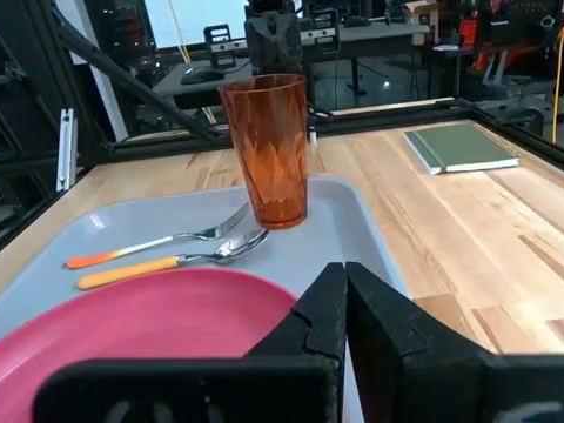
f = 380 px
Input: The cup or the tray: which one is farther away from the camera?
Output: the tray
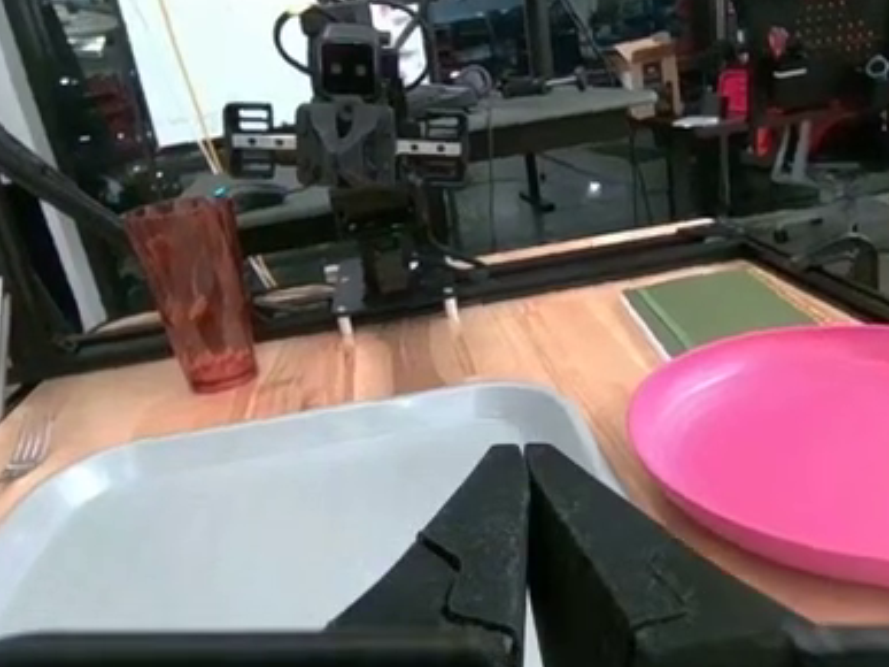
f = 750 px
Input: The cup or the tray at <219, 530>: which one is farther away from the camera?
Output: the cup
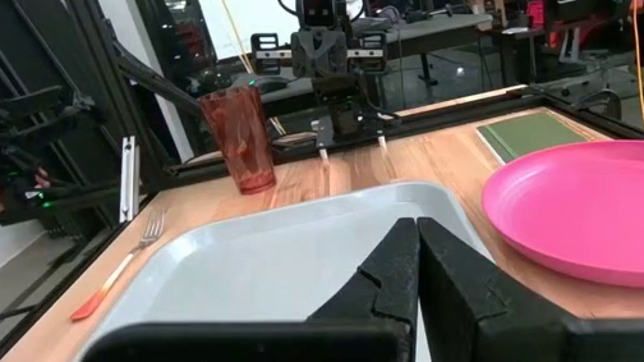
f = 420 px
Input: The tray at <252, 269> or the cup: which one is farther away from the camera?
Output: the cup
